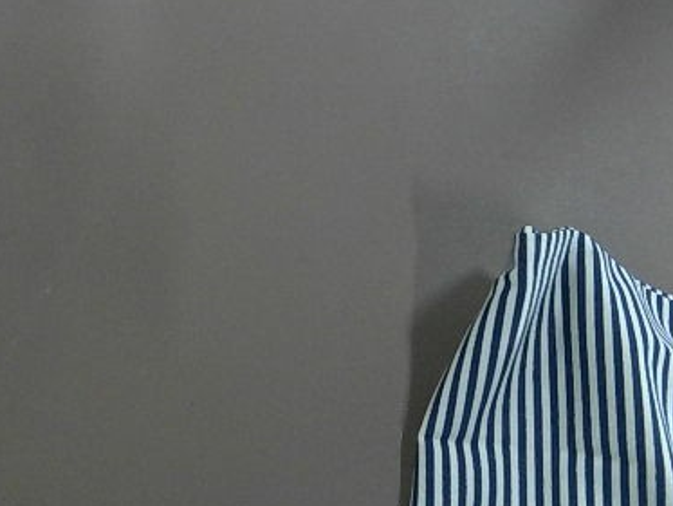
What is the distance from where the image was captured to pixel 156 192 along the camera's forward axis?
1.122 feet

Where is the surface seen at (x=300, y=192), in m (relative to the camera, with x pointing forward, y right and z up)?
(0.353, -0.015, 0.026)

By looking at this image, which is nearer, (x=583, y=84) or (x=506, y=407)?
(x=506, y=407)

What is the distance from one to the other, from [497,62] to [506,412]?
0.524ft

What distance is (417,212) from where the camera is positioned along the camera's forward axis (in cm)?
36.1

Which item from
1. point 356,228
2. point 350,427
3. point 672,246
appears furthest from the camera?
point 672,246

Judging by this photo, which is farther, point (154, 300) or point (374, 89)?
point (374, 89)

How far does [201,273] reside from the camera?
336 millimetres

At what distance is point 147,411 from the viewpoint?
0.32 meters

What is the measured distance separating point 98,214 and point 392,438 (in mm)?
146

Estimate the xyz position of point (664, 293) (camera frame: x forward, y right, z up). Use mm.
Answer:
(371, 142, -17)

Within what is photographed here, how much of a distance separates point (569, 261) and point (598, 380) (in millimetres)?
49

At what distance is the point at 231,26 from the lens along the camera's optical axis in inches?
14.57

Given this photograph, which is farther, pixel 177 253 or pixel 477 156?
pixel 477 156

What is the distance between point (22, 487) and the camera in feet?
0.99

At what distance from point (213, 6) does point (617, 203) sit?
202 millimetres

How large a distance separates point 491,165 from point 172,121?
14.1cm

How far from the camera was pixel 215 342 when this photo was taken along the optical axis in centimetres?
32.9

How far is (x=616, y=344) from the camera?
34.0 cm

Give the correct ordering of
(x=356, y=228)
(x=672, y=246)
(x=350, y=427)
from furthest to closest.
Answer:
(x=672, y=246) → (x=356, y=228) → (x=350, y=427)

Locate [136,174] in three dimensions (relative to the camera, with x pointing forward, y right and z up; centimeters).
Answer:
(34.3, -8.3, 3.2)

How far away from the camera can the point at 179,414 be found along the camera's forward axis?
319 millimetres

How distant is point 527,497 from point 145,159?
0.20 metres
